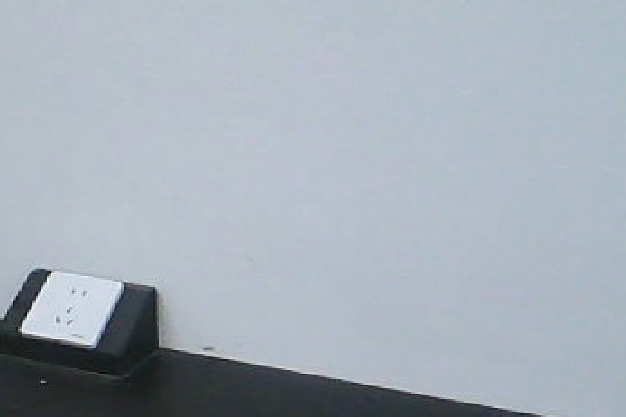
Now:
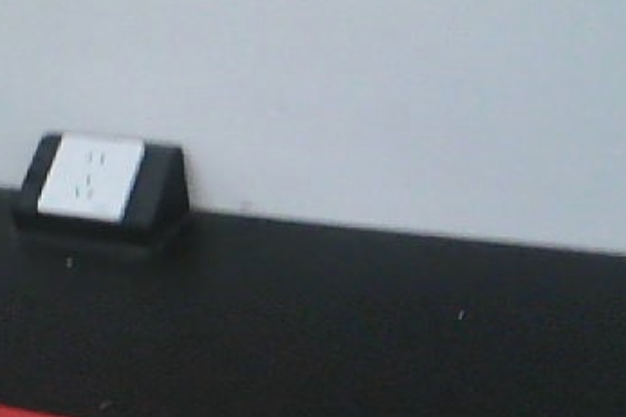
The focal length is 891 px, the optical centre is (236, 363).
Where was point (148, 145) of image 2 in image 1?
[127, 283]
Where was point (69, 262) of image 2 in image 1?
[43, 382]
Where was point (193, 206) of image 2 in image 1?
[162, 343]
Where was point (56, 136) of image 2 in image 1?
[45, 270]
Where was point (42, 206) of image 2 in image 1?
[24, 330]
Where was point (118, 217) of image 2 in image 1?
[93, 345]
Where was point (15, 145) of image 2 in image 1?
[4, 280]
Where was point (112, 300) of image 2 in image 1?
[80, 414]
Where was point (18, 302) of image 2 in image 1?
out of view
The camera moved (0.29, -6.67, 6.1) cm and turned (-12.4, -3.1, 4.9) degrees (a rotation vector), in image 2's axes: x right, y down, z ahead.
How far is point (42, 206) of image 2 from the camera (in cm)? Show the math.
Same point in image 1: (24, 330)
Lens distortion: small
Without the rotation = (24, 330) rotated by (12.4, 3.1, -4.9) degrees = (58, 151)
Shift in y = 151 - 206 = -55 px
Pixels from centre = 151 - 363 = -212 px
Depth = (focal length * move down - pixels from centre * move ahead) / shift = (891 * (-6.67) - (-212) * 6.1) / (-55) = (-5942.97 - (-1293.2)) / (-55) = -4649.77 / (-55) = 84.5 cm
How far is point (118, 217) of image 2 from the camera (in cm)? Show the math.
Same point in image 1: (93, 345)
Lens distortion: small
Without the rotation = (93, 345) rotated by (12.4, 3.1, -4.9) degrees = (130, 160)
Shift in y = 160 - 217 = -57 px
Pixels from centre = 160 - 363 = -203 px
Depth = (focal length * move down - pixels from centre * move ahead) / shift = (891 * (-6.67) - (-203) * 6.1) / (-57) = (-5942.97 - (-1238.3)) / (-57) = -4704.67 / (-57) = 82.5 cm
